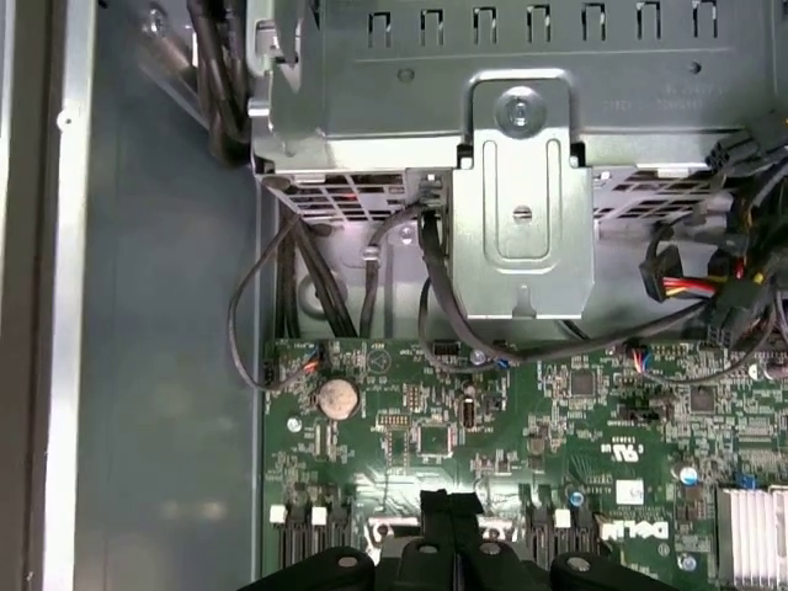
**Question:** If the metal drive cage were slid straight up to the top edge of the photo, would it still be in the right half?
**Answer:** Yes

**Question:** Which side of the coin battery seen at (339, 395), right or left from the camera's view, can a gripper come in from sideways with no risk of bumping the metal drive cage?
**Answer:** Left

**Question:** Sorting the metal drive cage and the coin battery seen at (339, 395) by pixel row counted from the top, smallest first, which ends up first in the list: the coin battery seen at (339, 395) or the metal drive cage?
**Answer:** The metal drive cage

